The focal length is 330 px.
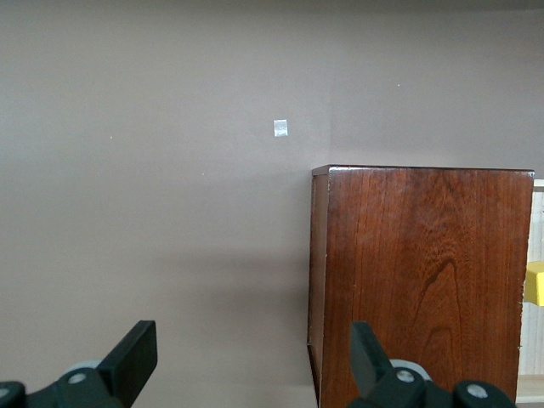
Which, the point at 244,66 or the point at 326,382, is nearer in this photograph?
the point at 326,382

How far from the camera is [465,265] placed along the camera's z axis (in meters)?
0.41

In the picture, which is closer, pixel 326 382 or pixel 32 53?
pixel 326 382

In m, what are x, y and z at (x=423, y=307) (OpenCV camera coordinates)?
(0.189, 0.126, 0.416)

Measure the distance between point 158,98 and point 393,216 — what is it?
45.8cm

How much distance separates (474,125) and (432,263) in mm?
339

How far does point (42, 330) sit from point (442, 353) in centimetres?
69.9

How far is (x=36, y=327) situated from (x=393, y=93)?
2.652 feet

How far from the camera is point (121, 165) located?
0.61 metres

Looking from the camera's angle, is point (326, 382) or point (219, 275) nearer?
point (326, 382)

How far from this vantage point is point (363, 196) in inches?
15.90

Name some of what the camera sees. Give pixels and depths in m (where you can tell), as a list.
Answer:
- yellow block (535, 283)
- small pale tag (280, 128): 0.604 m

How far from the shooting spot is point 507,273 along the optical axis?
1.355 feet

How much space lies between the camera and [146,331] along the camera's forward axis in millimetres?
140

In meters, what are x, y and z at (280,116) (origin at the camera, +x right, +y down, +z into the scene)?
(0.011, -0.166, 0.602)

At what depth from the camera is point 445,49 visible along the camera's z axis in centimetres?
59.1

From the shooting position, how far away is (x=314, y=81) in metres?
0.60

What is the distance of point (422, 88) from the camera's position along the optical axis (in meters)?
0.60
